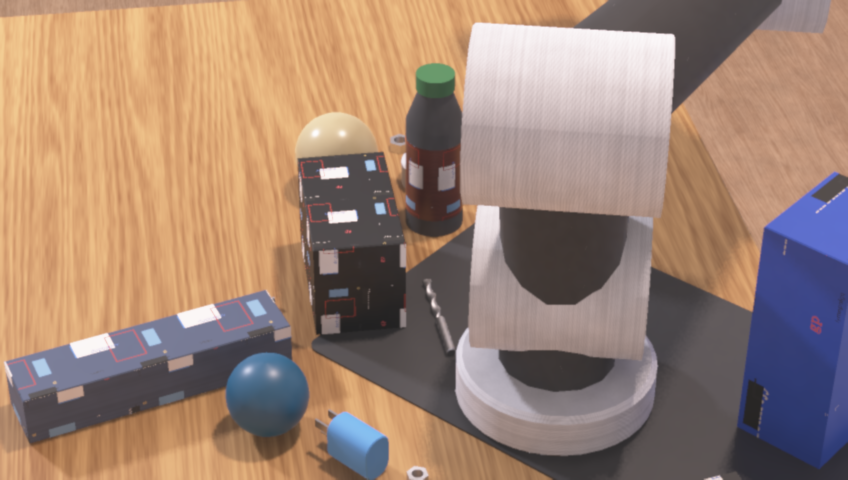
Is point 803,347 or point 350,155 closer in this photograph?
point 803,347

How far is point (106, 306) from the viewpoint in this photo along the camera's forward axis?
1387 millimetres

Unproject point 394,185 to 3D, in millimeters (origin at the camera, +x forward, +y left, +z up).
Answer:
(1520, 24, 44)

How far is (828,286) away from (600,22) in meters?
0.222

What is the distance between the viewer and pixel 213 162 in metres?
1.547

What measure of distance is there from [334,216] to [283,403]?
0.555 feet

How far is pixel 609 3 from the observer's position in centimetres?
116.9

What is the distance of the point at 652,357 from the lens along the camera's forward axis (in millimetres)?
1284

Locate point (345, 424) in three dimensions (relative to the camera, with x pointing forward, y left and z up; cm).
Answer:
(123.1, 5.2, -12.2)

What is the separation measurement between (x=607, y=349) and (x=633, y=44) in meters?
0.249

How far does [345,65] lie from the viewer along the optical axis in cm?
167.7

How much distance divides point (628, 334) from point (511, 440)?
0.114 metres

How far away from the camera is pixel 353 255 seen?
1320mm

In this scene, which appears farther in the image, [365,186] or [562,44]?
[365,186]

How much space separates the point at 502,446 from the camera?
126.0 cm

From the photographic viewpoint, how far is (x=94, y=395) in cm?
126.5
